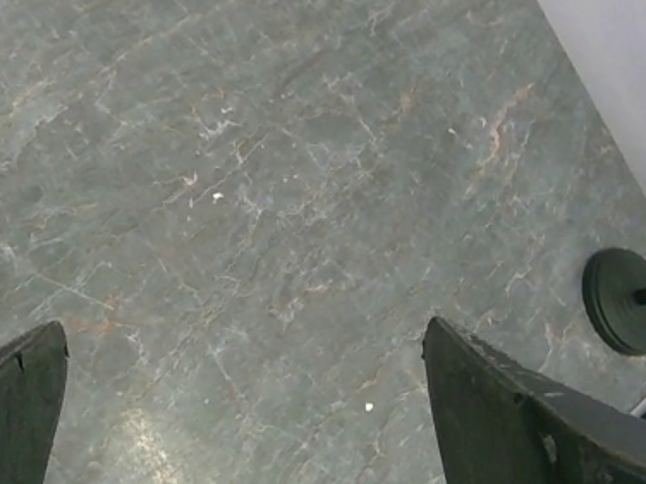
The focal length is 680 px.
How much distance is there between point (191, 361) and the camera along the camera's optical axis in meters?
0.469

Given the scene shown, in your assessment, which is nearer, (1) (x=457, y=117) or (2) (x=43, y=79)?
(2) (x=43, y=79)

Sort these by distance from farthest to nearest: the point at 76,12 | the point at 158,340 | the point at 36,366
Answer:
the point at 76,12
the point at 158,340
the point at 36,366

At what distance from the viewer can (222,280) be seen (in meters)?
0.499

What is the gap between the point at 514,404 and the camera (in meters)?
0.099

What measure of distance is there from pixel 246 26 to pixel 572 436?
54.6 centimetres

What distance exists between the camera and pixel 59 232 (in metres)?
0.445

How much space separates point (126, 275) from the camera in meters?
0.461

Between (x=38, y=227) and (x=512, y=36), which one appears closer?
(x=38, y=227)

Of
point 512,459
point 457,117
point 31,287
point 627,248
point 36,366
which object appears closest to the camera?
point 512,459

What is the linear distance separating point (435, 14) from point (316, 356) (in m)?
0.392

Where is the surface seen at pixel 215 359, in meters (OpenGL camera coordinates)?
(-0.078, -0.085, -0.478)

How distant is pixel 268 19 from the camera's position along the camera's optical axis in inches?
23.35

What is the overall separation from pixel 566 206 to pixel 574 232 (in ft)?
0.093

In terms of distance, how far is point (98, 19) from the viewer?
50.5 centimetres

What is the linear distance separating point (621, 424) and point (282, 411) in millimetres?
423

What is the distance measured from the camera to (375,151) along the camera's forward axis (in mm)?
613

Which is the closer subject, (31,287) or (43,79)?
(31,287)

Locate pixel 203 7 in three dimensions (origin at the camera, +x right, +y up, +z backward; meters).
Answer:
(-0.101, 0.198, -0.560)

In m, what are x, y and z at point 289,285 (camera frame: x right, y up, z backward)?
(-0.027, -0.034, -0.528)

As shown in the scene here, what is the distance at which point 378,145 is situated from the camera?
24.32 inches

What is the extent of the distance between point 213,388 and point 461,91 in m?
0.401

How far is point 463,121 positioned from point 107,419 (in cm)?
44.6
